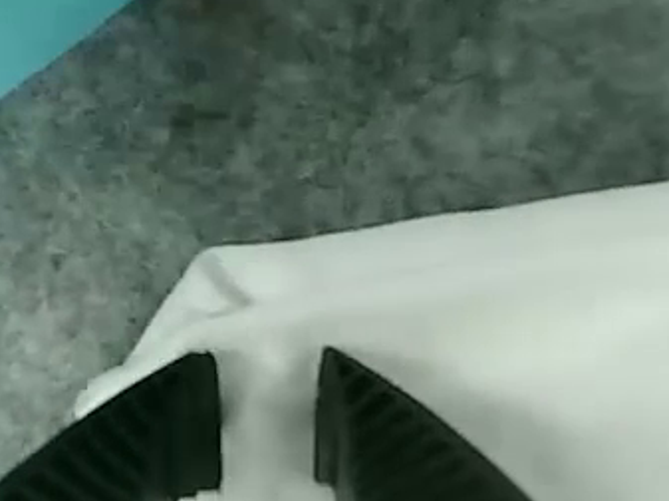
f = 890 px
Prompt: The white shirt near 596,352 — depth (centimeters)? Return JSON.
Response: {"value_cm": 12.8}

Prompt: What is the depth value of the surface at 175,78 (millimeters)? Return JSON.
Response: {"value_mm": 127}

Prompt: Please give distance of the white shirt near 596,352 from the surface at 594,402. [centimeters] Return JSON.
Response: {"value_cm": 0.8}

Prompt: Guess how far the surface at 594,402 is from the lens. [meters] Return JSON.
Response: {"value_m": 0.130}

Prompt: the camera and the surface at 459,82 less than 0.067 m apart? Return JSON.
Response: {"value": false}

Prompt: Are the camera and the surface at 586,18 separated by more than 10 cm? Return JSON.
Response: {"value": true}

